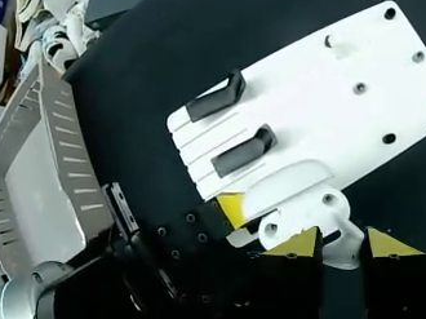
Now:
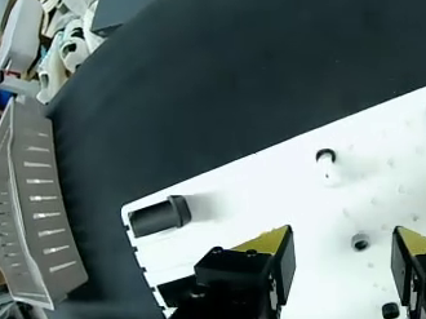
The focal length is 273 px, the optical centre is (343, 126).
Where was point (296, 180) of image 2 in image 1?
[313, 59]
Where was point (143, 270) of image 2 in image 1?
[187, 168]
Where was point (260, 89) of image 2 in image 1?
[280, 15]
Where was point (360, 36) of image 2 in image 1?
out of view
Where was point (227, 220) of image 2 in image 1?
[272, 90]
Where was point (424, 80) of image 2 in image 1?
[375, 0]
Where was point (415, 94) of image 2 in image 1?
[370, 9]
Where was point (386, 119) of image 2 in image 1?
[360, 21]
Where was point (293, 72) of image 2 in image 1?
[300, 4]
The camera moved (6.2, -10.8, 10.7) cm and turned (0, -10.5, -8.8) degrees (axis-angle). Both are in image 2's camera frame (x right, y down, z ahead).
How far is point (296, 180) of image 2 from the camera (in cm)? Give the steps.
In image 1: (313, 59)
Lens distortion: small
Corrected for the turn = (313, 59) rotated by (0, 10.5, 8.8) degrees = (374, 59)
Disparity in y = 59 - 180 = -121 px
Pixels from centre = 59 - 126 = -67 px
Depth = (focal length * move down - pixels from centre * move ahead) / disparity = (273 * (-10.8) - (-67) * 10.7) / (-121) = (-2948.4 - (-716.9)) / (-121) = -2231.5 / (-121) = 18.4 cm
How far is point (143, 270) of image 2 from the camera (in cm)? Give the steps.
In image 1: (187, 168)
Lens distortion: too large to triangulate
Estimated depth ~ 17.8 cm
